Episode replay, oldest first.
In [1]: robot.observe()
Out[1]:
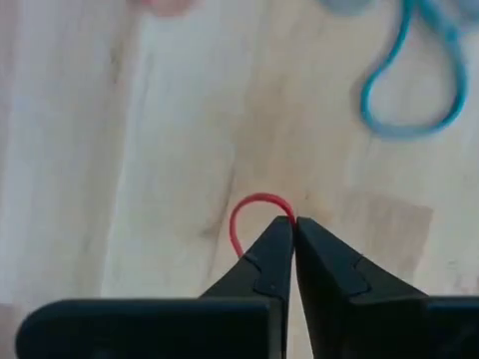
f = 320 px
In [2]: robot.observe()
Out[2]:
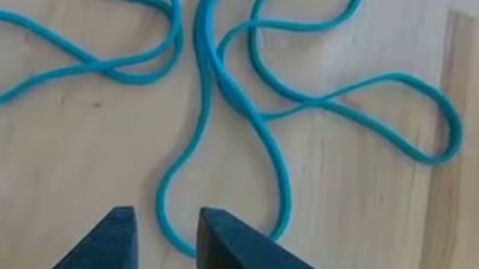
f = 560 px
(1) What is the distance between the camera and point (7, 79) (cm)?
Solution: About 15.0 cm.
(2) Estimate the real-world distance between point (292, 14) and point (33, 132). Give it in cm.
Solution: About 9.4 cm.
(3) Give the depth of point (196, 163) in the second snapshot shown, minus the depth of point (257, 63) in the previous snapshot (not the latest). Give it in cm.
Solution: 4.0 cm.
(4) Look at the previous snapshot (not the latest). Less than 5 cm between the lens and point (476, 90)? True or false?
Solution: False.
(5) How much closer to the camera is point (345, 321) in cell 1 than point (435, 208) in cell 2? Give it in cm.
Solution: 13.3 cm.
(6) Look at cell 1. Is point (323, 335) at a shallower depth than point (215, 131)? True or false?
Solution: True.
